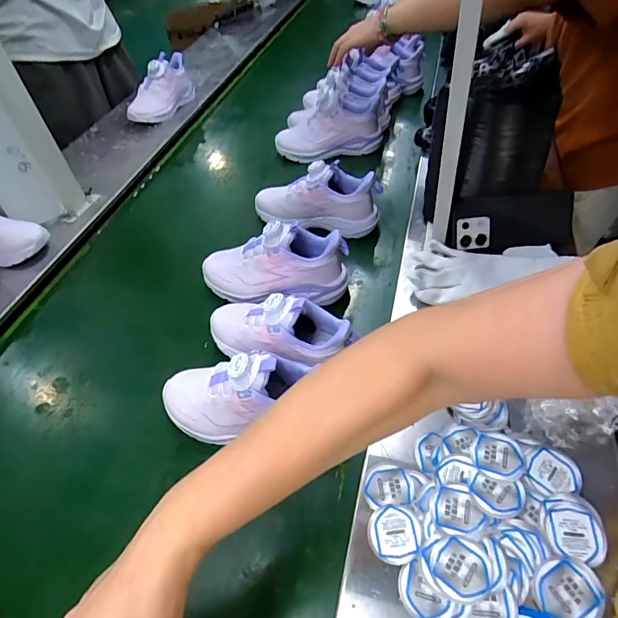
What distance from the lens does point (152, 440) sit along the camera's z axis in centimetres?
50.6

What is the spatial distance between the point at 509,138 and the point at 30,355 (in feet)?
2.398

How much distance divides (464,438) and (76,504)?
1.409 feet

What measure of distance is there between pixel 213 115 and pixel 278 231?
0.719 m

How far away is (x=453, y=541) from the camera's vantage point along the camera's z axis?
369 mm

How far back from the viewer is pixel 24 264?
27.57 inches

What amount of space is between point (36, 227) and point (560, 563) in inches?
32.51

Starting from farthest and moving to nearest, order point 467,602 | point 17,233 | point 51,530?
point 17,233
point 51,530
point 467,602

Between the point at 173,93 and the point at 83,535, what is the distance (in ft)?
3.292

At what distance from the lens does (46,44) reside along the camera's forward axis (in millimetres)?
959

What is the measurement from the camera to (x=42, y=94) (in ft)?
3.300

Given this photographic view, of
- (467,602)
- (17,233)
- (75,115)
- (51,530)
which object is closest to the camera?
(467,602)

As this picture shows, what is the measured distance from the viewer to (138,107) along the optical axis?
100.6cm

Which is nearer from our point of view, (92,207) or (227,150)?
(92,207)

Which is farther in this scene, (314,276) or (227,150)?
(227,150)

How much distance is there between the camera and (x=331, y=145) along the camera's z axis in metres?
0.878

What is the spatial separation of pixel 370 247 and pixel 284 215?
0.515ft

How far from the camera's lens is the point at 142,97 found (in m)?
1.003

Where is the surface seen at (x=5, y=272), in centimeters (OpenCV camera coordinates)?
(-48.8, -5.9, 68.3)

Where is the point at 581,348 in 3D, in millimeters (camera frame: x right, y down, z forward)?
(140, 20, 219)

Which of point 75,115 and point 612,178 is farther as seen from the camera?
point 75,115

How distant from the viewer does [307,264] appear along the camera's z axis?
57.3 cm

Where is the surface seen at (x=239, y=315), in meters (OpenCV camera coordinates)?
(-0.089, 0.007, 0.548)
